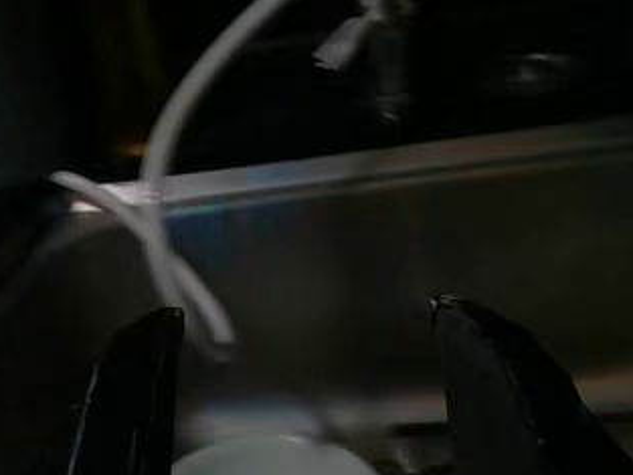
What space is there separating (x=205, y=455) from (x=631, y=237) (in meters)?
0.319

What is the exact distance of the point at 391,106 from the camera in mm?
584

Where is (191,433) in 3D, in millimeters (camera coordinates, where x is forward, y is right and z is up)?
(580, -91, -140)

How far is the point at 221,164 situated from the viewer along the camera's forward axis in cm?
57.1

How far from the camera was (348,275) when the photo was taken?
571mm

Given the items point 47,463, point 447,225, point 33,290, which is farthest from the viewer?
point 447,225

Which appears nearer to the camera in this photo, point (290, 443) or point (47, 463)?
point (47, 463)

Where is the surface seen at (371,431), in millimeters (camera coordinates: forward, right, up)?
(588, 38, -137)

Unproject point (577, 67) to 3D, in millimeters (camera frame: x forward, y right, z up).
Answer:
(589, 184, 122)

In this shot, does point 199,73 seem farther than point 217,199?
No

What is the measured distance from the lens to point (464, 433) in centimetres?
10.1

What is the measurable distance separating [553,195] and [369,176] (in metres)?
0.122

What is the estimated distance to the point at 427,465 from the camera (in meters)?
0.562

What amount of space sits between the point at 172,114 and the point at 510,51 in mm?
297

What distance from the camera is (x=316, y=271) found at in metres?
0.570

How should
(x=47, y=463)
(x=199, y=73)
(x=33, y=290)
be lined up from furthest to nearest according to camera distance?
(x=33, y=290) > (x=199, y=73) > (x=47, y=463)

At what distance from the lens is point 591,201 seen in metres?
0.554

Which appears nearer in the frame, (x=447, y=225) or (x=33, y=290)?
(x=33, y=290)

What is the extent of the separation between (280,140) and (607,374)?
287 millimetres

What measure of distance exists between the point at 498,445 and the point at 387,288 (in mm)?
487

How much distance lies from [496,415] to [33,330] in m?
0.437

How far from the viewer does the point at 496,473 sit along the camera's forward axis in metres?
0.089

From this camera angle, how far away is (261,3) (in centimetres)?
44.4
